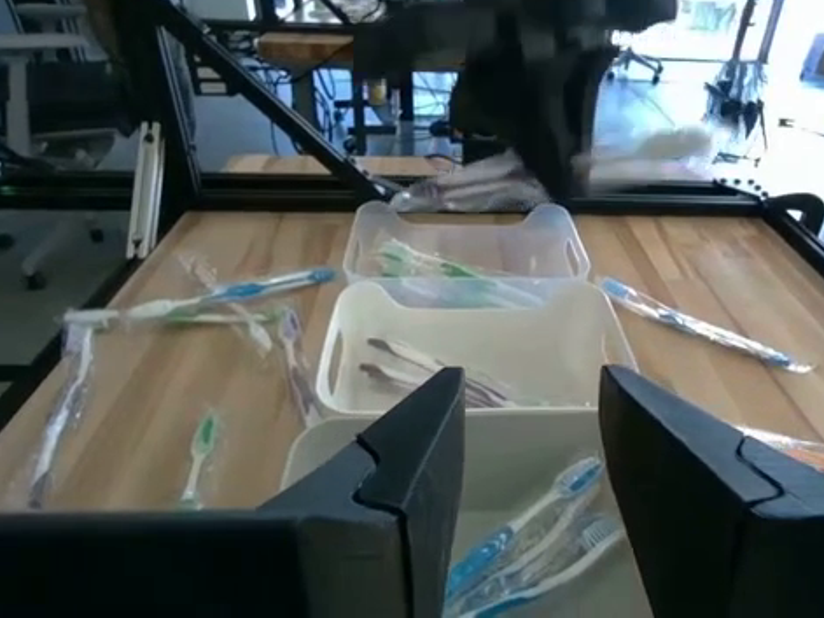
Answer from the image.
**Question:** Would the pale toothbrush at [511, 590] remain out of reach after the fingertips travel 47 cm straight toward it?
**Answer:** Nope

**Question:** To drag the white bin at [525, 443] across to the pale toothbrush at [511, 590], does it go up or down in the image?
**Answer:** Down

